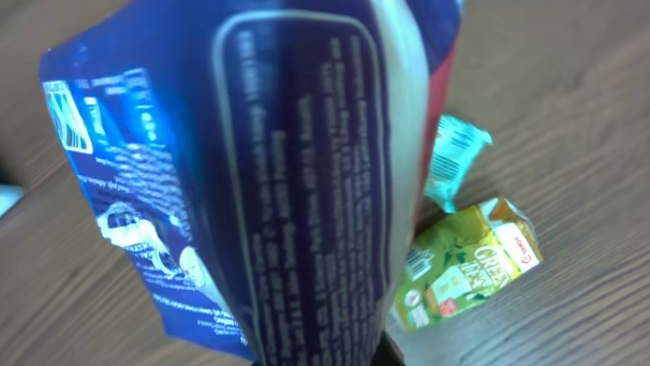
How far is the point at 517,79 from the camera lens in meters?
0.32

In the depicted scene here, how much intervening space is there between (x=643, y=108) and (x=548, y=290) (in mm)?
184

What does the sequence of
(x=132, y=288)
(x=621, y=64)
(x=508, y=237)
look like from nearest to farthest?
(x=508, y=237), (x=621, y=64), (x=132, y=288)

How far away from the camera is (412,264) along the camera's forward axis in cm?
29.6

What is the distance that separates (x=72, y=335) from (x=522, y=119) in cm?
51.5

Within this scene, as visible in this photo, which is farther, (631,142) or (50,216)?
(50,216)

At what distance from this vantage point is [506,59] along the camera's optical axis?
1.033ft

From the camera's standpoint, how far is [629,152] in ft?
1.01

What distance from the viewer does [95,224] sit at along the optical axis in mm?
368

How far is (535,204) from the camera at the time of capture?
1.050 ft

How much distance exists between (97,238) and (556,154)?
0.47 m

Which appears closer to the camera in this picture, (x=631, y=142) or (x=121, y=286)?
(x=631, y=142)

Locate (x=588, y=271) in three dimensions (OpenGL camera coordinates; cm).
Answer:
(24.6, -8.2, -31.9)

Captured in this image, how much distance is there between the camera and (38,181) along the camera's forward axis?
1.223ft

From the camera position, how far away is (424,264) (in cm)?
29.4

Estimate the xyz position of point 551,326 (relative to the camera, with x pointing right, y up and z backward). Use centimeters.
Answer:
(21.6, -13.7, -32.5)

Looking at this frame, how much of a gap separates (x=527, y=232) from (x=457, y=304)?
0.08 m

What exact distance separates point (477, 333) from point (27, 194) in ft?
1.61

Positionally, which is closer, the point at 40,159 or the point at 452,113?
the point at 452,113

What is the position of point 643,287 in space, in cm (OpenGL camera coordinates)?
(29.3, -9.6, -31.4)

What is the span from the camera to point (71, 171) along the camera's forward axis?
368 mm

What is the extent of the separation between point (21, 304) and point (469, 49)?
1.762 ft

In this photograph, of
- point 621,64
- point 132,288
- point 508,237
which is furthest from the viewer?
point 132,288
